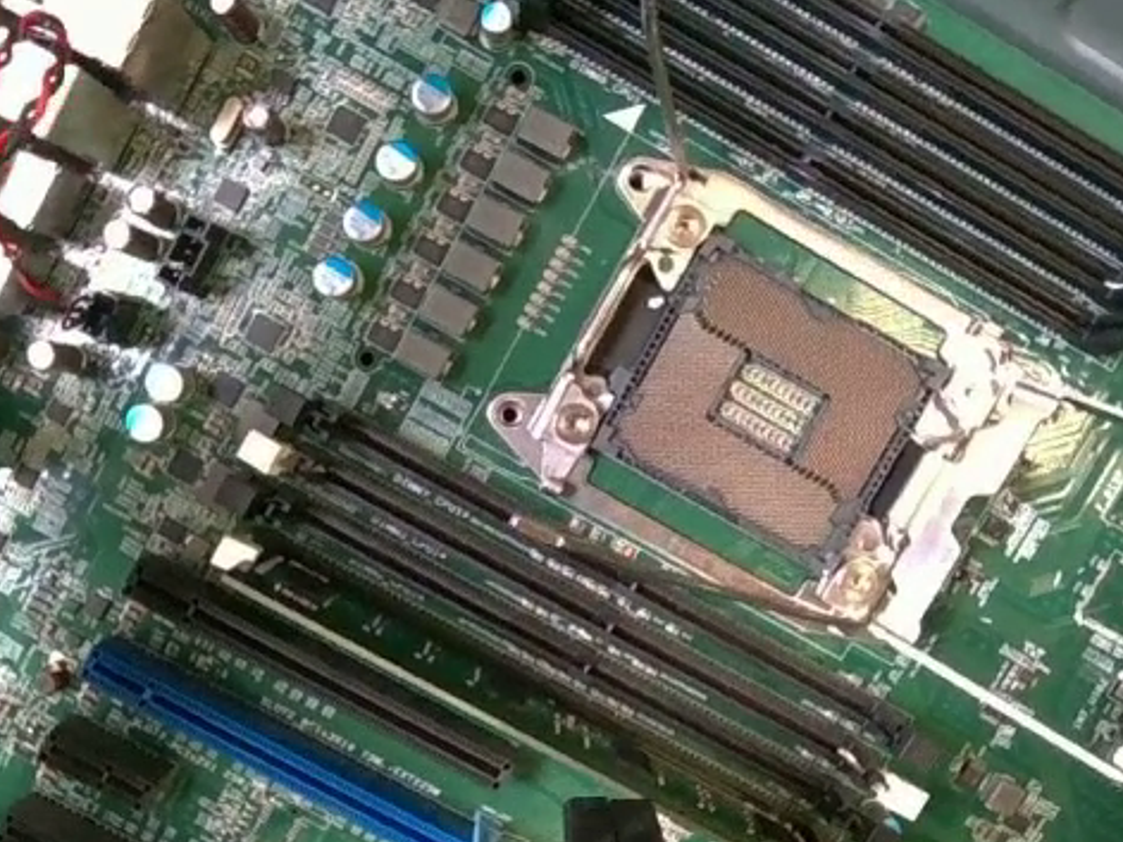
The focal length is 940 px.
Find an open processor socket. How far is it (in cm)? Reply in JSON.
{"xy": [783, 406], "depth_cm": 20.3}
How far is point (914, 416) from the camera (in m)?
0.199
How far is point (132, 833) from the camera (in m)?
0.209
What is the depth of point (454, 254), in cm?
19.2
